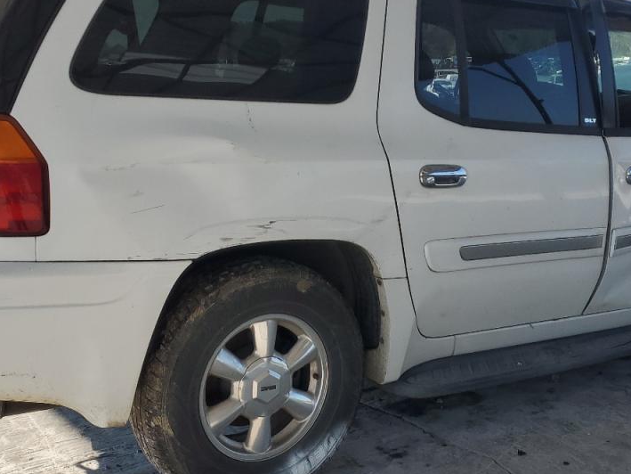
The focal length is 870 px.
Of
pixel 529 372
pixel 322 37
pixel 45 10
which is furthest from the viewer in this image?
pixel 529 372

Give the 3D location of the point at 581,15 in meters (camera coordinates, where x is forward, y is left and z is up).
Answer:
(3.59, -1.11, 0.92)

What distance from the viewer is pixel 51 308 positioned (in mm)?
2381

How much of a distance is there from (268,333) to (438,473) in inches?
34.9

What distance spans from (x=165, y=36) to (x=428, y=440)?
6.18ft

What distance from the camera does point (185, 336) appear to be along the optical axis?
2.60 m

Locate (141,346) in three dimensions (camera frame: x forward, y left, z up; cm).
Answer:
(253, 50, -31)

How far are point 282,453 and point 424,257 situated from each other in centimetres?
81

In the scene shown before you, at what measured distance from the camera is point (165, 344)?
103 inches

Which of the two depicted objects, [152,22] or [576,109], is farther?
[576,109]

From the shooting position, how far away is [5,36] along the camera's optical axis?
93.9 inches

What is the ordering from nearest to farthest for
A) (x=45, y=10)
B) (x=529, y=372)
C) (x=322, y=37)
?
(x=45, y=10), (x=322, y=37), (x=529, y=372)

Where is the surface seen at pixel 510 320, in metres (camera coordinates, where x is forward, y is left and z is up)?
(3.40, -0.76, -0.32)

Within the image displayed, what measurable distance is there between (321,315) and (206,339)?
0.42m

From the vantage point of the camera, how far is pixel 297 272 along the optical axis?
2.80 metres

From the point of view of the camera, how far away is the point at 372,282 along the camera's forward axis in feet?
9.81

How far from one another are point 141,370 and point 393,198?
3.21ft

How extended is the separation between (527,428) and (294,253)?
1.32m

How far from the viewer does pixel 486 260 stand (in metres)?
3.18

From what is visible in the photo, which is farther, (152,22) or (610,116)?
(610,116)

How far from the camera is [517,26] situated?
3376 millimetres

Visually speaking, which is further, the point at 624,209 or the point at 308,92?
the point at 624,209

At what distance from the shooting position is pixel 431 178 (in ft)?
9.73
